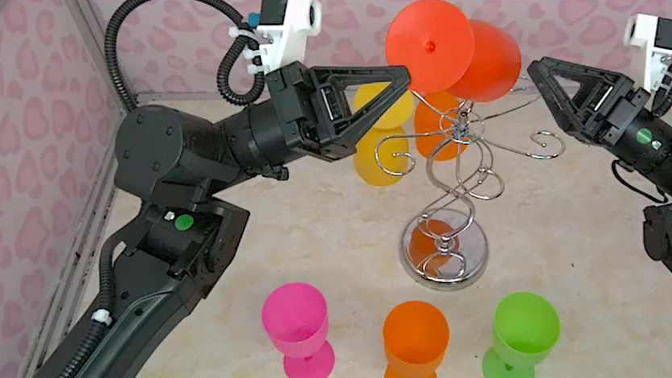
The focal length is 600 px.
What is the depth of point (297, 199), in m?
1.074
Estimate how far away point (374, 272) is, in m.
0.974
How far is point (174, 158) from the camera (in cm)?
42.4
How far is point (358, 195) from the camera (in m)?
1.076
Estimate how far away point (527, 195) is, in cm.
107.3
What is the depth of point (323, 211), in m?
1.051
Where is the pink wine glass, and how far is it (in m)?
(295, 316), 0.792 m
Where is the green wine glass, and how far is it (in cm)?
(527, 330), 80.7 cm
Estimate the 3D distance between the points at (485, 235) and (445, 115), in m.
0.323
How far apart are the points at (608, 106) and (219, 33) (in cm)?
79.8
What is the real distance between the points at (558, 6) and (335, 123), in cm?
77.2
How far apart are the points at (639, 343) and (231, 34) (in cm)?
75.1
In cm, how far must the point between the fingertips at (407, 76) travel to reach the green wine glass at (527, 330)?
47.1
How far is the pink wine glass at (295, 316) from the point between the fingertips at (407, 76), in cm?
43.3
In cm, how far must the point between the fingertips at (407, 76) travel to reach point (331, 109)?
6.7
